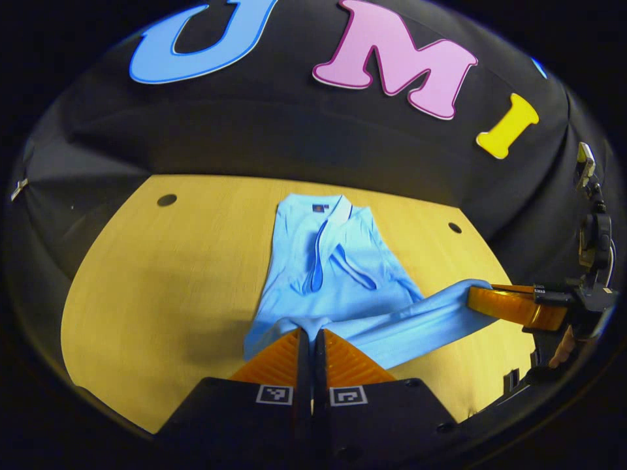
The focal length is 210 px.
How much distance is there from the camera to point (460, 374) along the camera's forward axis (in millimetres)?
218

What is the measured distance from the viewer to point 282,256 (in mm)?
364

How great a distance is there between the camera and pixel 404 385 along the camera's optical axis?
58 millimetres

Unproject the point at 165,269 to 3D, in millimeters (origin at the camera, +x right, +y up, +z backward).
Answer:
(-255, -66, -293)

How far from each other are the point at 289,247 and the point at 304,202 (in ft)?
0.530

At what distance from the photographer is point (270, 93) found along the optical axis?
12.25 inches

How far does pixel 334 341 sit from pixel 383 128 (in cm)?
46.8

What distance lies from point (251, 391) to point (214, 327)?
0.236 metres

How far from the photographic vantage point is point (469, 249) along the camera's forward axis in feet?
1.604

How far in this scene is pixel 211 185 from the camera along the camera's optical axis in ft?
1.612

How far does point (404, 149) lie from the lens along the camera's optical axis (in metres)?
0.450

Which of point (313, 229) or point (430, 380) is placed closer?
point (430, 380)

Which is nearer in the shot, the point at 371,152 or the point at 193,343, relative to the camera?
the point at 193,343

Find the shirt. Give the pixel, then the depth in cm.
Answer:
(328, 261), 37.1 cm

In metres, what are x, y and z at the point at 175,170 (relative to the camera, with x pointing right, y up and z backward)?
(-0.389, 0.207, -0.475)

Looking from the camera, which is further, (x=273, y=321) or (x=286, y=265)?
(x=286, y=265)

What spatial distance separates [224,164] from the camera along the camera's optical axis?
1.586 ft

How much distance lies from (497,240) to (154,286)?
1.195 metres
